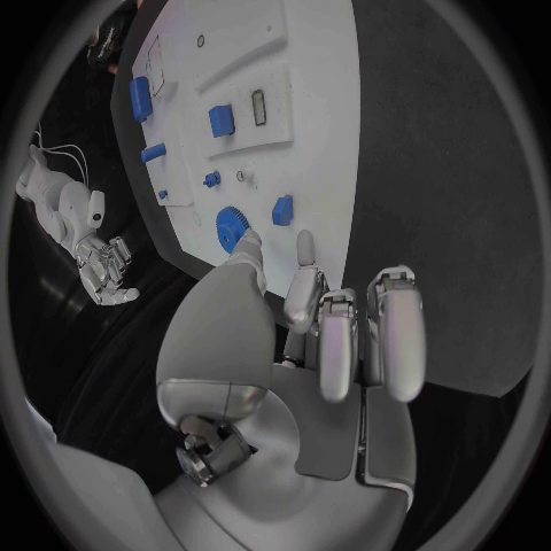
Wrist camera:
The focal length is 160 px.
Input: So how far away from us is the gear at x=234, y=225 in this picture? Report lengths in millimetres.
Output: That's 187 mm.
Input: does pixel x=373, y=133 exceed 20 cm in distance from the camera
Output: no
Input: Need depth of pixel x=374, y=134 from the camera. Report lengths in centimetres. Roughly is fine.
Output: Close to 8 cm.
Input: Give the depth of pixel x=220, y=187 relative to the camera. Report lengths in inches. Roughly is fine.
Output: Approximately 7 in.
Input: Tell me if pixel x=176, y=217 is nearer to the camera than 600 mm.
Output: yes
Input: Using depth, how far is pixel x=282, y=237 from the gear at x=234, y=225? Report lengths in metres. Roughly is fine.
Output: Just about 0.06 m.
